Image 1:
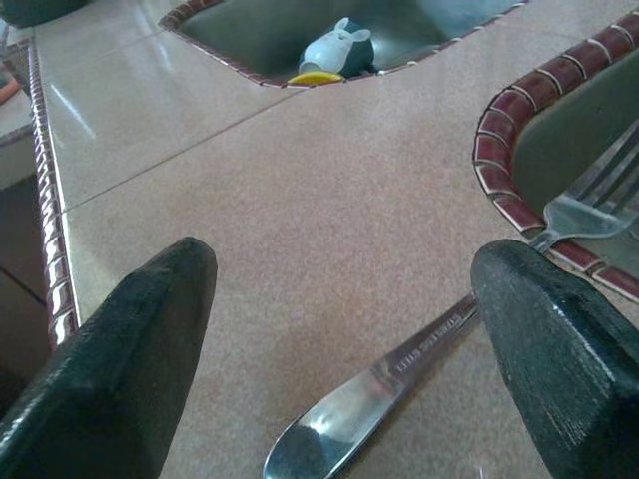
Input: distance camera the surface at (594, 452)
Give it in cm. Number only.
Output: 6.0
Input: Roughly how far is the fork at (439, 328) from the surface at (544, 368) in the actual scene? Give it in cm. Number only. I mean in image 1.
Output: 4.3
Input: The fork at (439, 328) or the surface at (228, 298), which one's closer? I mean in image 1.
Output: fork at (439, 328)
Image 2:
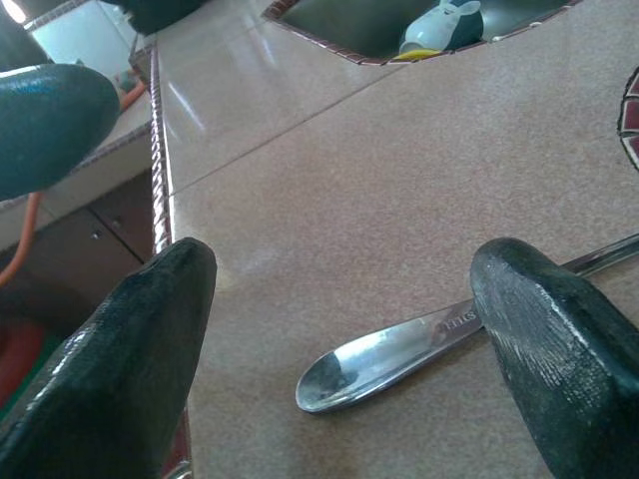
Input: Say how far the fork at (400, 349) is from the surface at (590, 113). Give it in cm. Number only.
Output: 10.9
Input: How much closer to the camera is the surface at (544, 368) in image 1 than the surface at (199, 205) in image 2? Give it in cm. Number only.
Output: 13.3
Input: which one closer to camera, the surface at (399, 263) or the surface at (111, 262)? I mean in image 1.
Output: surface at (399, 263)
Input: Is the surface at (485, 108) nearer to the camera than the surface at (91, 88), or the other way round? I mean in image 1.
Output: surface at (485, 108)
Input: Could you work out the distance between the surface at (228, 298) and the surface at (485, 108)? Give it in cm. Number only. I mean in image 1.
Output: 14.2
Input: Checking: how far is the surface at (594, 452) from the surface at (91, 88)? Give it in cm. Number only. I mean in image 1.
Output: 40.9
